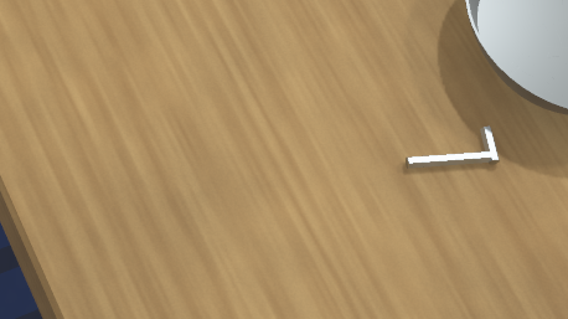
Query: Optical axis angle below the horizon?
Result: About 62 deg
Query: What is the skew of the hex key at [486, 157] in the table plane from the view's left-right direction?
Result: About 9 deg
